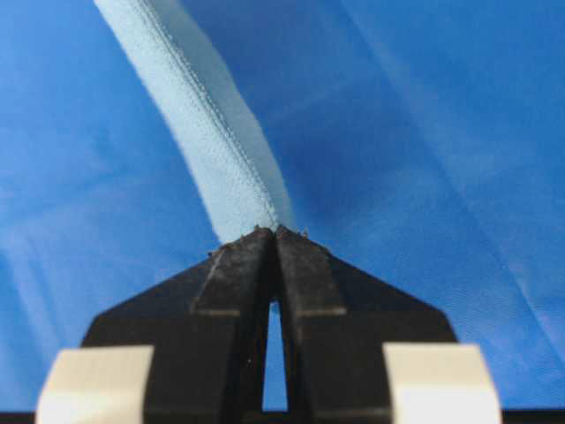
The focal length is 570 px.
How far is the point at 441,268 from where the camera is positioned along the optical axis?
1.066 feet

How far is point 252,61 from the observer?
1.200 ft

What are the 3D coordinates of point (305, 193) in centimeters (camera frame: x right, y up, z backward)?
(1.6, 1.6, -34.2)

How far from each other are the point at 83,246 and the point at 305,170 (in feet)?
0.457

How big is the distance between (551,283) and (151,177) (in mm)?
239

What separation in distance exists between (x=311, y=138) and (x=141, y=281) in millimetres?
132

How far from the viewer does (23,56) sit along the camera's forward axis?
0.376 metres

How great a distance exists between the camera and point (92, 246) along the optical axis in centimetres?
34.0

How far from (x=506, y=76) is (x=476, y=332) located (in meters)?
0.157

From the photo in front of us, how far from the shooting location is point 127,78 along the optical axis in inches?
14.44

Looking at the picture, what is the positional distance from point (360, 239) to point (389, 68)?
11.2 cm

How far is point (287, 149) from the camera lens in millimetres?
349

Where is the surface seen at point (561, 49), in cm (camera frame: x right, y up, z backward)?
(17.5, 10.6, -35.4)

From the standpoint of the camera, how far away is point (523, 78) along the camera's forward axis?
0.351m

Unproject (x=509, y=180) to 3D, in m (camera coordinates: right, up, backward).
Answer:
(0.135, 0.023, -0.335)

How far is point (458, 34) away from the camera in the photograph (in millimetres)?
361

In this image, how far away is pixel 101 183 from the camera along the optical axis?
35.0cm

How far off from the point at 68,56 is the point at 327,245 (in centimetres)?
20.9
